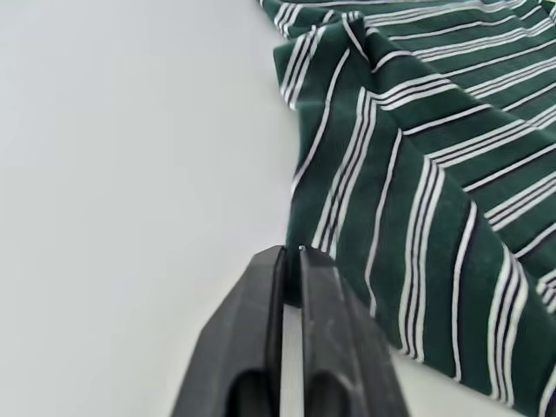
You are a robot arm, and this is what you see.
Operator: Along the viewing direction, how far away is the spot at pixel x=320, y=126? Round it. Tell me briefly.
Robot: The depth of the spot at pixel x=320, y=126 is 5 inches.
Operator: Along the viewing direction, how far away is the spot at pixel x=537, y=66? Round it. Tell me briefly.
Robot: The depth of the spot at pixel x=537, y=66 is 7 inches.
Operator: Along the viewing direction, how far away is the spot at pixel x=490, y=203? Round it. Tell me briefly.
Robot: The depth of the spot at pixel x=490, y=203 is 5 inches.
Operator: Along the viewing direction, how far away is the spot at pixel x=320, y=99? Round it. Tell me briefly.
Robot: The depth of the spot at pixel x=320, y=99 is 5 inches.
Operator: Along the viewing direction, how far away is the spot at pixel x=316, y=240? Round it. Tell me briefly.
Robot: The depth of the spot at pixel x=316, y=240 is 4 inches.
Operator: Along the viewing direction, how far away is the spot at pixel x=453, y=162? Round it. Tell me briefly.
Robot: The depth of the spot at pixel x=453, y=162 is 6 inches.
